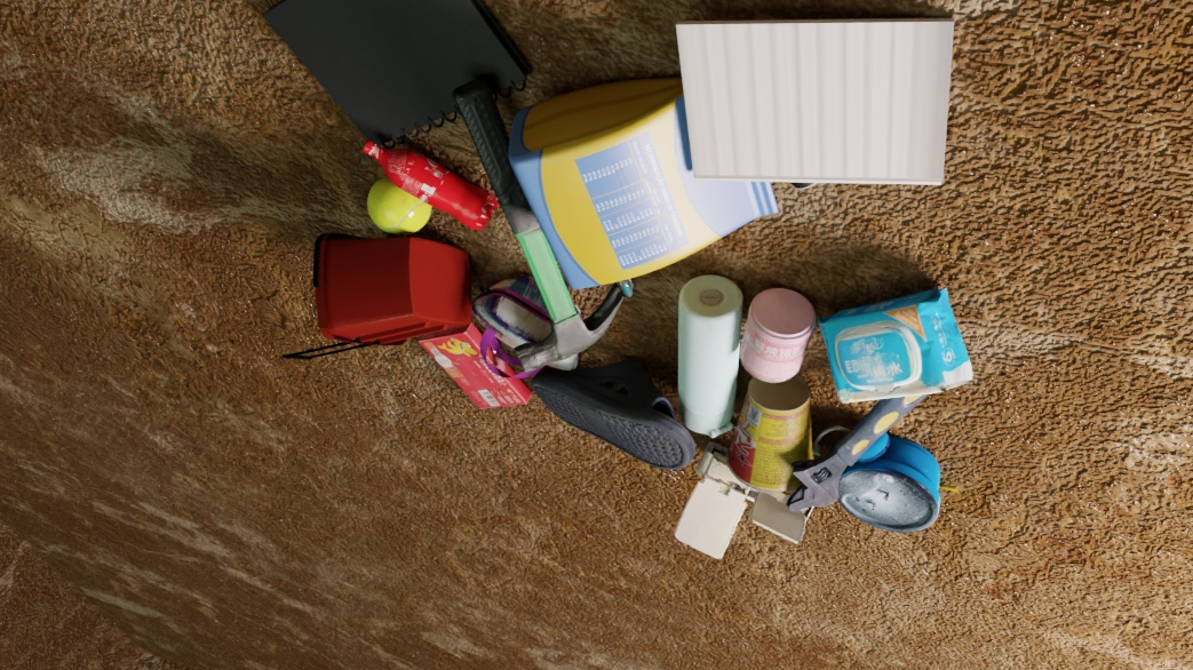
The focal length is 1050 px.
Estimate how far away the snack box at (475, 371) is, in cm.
133.6
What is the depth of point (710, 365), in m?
1.095
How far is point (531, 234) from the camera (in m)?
1.026
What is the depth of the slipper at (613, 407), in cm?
124.2
